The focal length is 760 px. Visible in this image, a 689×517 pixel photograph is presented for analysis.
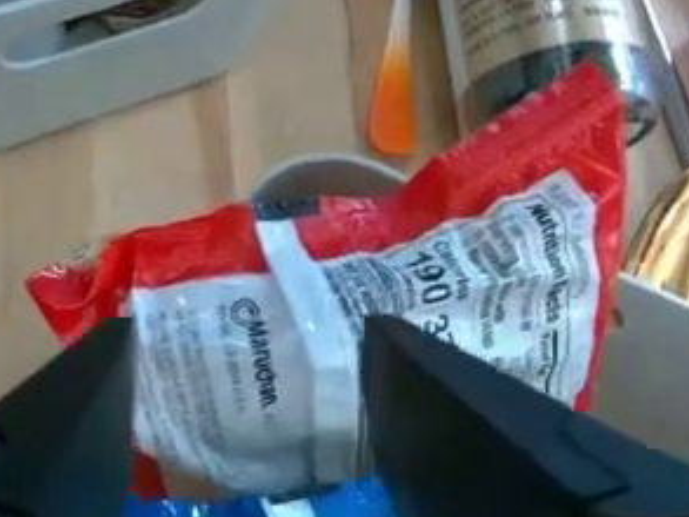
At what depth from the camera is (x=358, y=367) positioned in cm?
13.7

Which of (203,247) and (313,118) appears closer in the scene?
(203,247)

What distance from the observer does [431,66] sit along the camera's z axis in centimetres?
28.6

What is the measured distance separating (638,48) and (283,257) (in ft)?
0.497

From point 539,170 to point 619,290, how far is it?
0.049 metres

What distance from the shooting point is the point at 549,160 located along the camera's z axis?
15.5 cm

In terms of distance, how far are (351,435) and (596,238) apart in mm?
59

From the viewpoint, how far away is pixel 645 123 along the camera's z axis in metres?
0.254

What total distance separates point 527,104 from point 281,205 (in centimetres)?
5.2

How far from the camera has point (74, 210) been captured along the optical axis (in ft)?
0.765

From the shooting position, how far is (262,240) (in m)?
0.142

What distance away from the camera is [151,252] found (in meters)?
0.138

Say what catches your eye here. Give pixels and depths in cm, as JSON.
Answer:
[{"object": "gold spoon", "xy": [687, 222], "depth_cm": 26.2}]

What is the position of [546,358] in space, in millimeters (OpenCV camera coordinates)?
(38, 19, 162)

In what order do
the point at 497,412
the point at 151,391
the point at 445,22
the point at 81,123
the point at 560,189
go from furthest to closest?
the point at 445,22, the point at 81,123, the point at 560,189, the point at 151,391, the point at 497,412

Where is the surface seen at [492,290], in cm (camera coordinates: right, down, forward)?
(2.6, 0.6, 14.8)

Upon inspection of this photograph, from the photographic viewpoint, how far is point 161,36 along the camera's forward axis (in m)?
0.210

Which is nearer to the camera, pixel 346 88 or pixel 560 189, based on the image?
pixel 560 189
